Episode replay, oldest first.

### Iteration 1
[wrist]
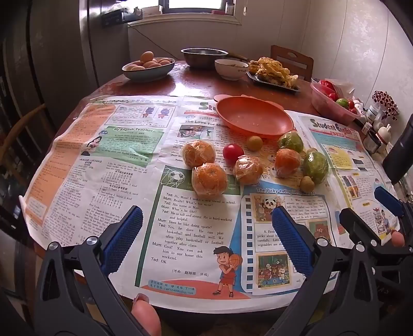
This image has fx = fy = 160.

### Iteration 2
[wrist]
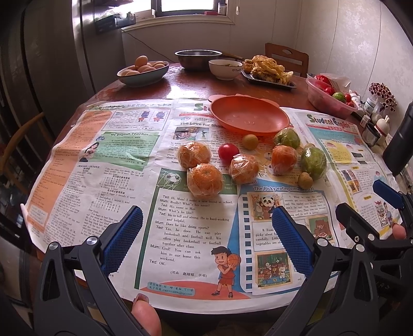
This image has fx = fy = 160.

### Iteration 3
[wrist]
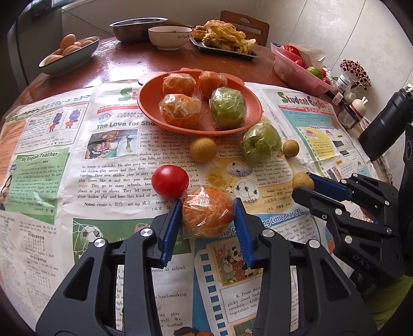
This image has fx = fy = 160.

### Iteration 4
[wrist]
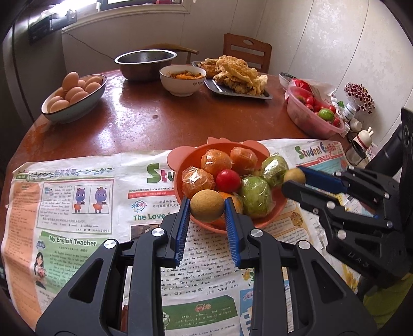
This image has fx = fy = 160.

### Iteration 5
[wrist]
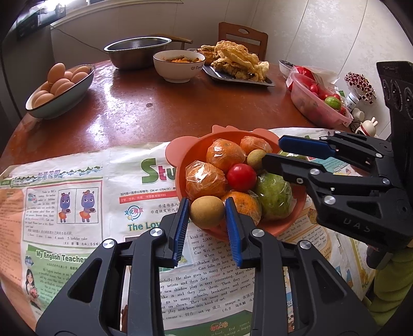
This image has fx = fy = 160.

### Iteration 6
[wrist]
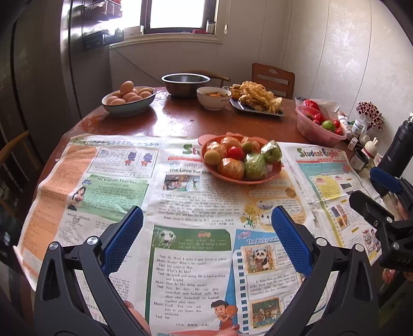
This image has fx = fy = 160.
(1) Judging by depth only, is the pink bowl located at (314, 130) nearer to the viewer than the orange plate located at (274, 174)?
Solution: nope
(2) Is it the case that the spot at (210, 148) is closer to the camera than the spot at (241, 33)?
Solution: yep
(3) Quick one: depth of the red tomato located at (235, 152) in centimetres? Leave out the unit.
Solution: 28.1
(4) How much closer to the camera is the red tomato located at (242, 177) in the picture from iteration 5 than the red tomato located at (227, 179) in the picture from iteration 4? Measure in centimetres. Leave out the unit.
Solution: 3.6
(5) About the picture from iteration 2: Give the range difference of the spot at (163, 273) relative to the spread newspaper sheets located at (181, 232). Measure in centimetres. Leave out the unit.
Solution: -3.2
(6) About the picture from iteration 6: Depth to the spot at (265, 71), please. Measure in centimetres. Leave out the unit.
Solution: 105.7
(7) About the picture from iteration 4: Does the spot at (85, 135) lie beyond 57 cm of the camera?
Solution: nope
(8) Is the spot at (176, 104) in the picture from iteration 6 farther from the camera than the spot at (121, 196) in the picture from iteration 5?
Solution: yep
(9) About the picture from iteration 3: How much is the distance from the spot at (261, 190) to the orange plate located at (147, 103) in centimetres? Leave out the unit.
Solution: 15.9
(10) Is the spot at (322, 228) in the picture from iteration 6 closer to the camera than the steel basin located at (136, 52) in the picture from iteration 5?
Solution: yep
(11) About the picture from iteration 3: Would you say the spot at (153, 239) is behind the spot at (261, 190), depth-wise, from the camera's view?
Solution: nope
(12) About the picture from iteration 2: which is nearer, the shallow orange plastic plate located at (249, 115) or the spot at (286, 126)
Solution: spot at (286, 126)
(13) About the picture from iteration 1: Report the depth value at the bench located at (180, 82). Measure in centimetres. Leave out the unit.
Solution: 43.2
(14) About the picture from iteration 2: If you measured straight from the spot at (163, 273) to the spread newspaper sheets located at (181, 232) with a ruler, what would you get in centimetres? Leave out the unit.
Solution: 4.9
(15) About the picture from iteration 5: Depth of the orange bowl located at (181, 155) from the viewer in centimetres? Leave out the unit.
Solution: 16.4
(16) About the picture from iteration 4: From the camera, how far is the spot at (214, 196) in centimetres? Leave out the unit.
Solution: 11.7
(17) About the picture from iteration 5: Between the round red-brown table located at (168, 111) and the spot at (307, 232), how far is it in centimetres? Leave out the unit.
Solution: 27.4
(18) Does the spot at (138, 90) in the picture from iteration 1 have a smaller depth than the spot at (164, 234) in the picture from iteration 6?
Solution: nope
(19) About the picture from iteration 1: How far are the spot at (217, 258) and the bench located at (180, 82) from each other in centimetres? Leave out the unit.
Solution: 45.8
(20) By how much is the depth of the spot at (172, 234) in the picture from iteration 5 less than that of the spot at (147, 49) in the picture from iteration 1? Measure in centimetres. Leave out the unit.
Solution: 90.3
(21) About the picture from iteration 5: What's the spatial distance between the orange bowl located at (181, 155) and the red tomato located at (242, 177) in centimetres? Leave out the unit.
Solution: 6.6
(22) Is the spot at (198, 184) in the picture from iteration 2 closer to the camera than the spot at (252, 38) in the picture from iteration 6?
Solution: yep
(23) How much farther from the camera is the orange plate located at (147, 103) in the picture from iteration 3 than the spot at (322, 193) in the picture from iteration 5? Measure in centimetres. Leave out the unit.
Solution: 8.5
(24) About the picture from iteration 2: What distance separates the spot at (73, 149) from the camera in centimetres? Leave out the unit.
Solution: 23.0
